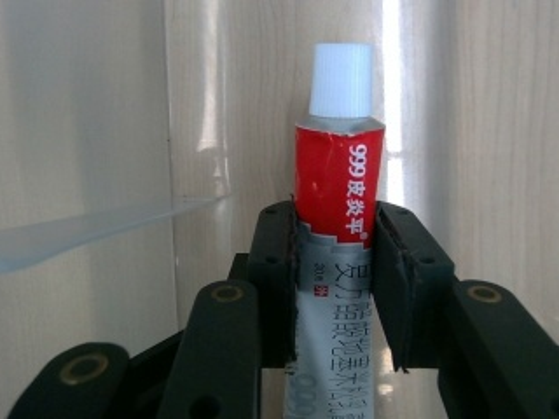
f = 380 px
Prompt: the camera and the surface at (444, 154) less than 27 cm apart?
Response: yes

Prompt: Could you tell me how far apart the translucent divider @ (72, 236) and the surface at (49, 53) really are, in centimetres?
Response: 6.3 cm

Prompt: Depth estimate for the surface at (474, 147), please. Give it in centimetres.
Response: Somewhere near 12.6 cm.

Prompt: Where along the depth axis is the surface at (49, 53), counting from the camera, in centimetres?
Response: 13.2 cm, roughly.

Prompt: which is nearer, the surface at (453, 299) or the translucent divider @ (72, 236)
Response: I'd say the surface at (453, 299).

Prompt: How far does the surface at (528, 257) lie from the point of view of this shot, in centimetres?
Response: 12.9 cm or so.

